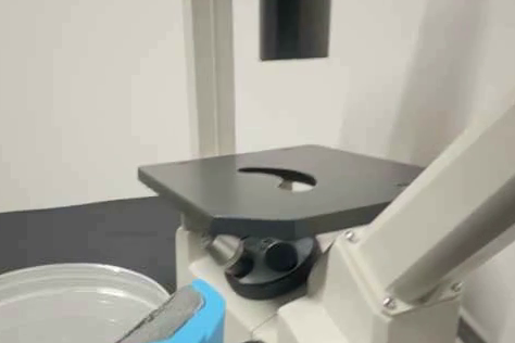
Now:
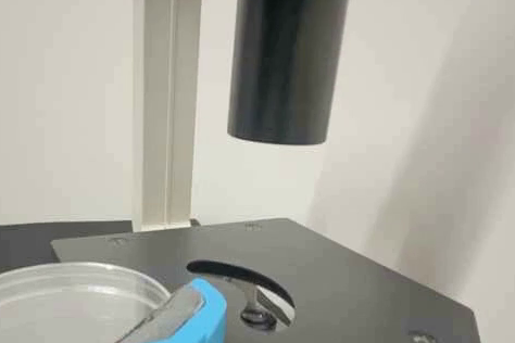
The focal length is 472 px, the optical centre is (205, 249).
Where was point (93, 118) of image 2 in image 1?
[140, 101]
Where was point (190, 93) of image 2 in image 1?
[228, 44]
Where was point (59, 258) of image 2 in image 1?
[139, 171]
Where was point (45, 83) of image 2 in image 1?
[96, 72]
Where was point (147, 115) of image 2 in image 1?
[195, 64]
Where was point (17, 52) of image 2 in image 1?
[72, 47]
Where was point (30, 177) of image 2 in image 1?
[89, 159]
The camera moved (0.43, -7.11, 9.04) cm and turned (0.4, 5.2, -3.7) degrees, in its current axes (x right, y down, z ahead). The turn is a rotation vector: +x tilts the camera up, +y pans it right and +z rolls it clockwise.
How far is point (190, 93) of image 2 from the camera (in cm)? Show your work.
Same point in image 1: (228, 44)
Lens distortion: small
Without the rotation = (228, 44) rotated by (-0.4, -5.2, 3.7) degrees = (198, 49)
Parallax in y = 49 - 93 = -44 px
Pixels from centre = 49 - 249 = -200 px
Depth = (focal length · move down - pixels from centre · move ahead) / parallax = (472 · (-7.11) - (-200) · 9.04) / (-44) = (-3355.92 - (-1808)) / (-44) = -1547.92 / (-44) = 35.2 cm
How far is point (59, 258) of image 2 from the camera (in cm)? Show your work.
Same point in image 1: (139, 171)
Lens distortion: small
Without the rotation = (139, 171) rotated by (-0.4, -5.2, 3.7) degrees = (100, 168)
Parallax in y = 168 - 258 = -90 px
Pixels from centre = 168 - 249 = -81 px
Depth = (focal length · move down - pixels from centre · move ahead) / parallax = (472 · (-7.11) - (-81) · 9.04) / (-90) = (-3355.92 - (-732.24)) / (-90) = -2623.68 / (-90) = 29.2 cm
